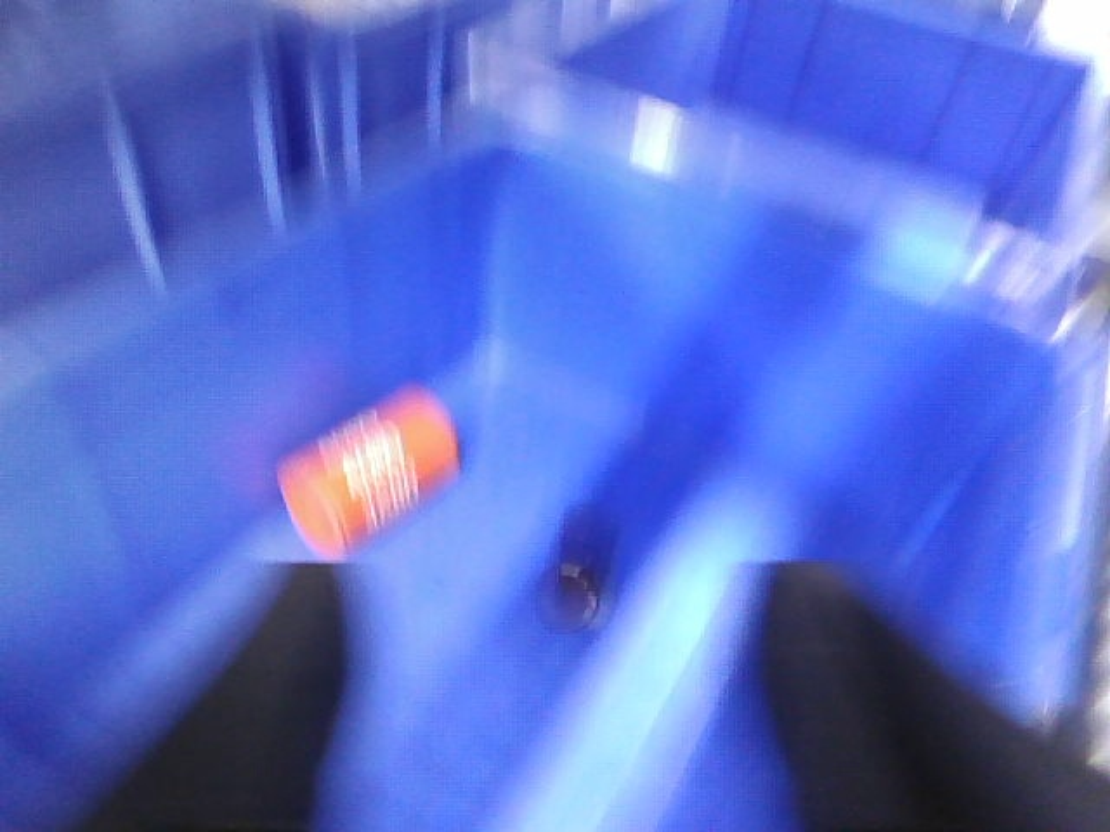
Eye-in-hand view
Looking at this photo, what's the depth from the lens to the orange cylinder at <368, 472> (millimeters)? 398
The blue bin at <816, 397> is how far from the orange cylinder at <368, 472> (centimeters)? 23.9
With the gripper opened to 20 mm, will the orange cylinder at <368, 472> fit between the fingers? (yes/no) No.
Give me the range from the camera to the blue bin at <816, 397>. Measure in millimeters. 465
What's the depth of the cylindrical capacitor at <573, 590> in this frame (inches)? 16.6
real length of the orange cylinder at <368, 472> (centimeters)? 9.3
